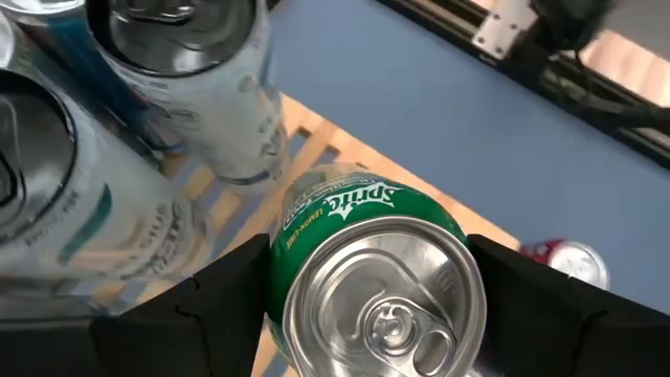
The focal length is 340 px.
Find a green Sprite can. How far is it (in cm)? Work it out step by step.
Pixel: (378, 300)
Opposite edges: (271, 270), (477, 270)
Span in pixels = 477 − 271 = 206 px
Actual span ≈ 5.4 cm
Depth = focal length × actual span / span in pixels = 340 × 5.4 / 206 = 8.9 cm
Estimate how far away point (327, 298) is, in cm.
9.0
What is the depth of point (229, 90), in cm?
11.6
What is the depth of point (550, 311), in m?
0.07
